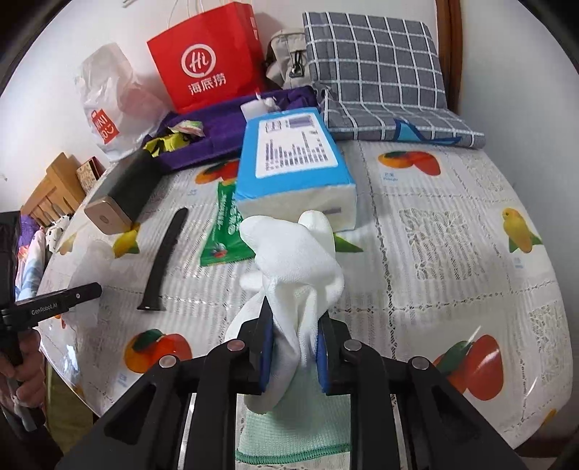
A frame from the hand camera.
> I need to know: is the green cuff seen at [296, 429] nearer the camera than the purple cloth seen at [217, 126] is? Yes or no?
Yes.
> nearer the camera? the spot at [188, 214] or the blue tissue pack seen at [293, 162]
The blue tissue pack seen at [293, 162].
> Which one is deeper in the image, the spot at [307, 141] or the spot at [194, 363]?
The spot at [307, 141].
